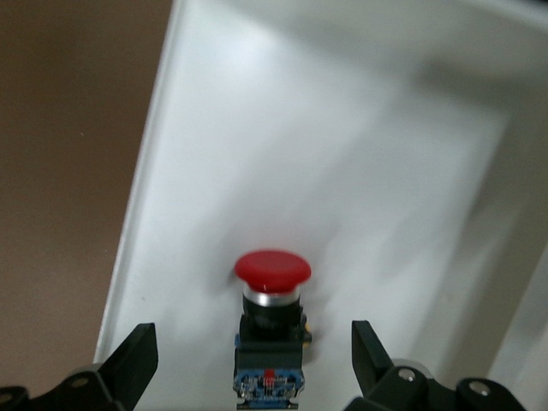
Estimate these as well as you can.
**What's the distance from my viewpoint to the red button at pixel (271, 271)?**
The red button at pixel (271, 271) has a depth from the camera of 222 mm.

**What is the longest measurement of the red button at pixel (271, 271)?**
Based on the photo, the length of the red button at pixel (271, 271) is estimated at 52 mm.

